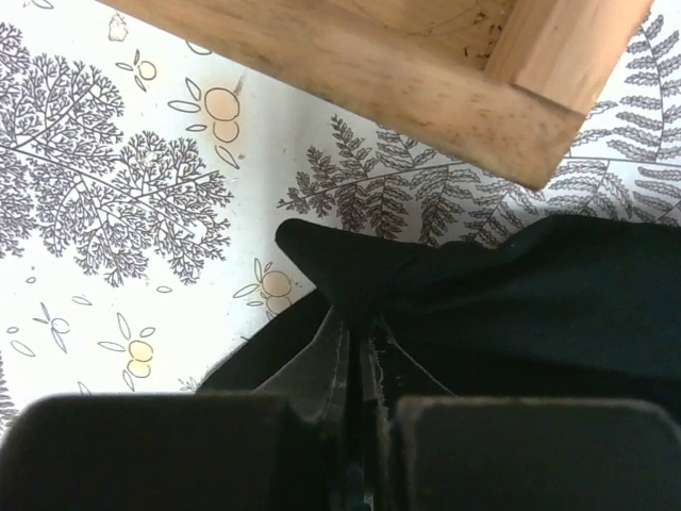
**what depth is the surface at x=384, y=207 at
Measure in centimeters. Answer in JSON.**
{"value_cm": 14.5}

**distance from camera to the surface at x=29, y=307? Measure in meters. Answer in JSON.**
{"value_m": 0.174}

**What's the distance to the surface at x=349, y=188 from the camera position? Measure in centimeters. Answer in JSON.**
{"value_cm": 14.5}

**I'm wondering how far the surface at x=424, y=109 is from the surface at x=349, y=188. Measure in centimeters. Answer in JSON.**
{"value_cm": 6.2}

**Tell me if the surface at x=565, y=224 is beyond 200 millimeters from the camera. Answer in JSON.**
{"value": false}

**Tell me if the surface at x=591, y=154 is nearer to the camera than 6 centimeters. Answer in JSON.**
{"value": false}

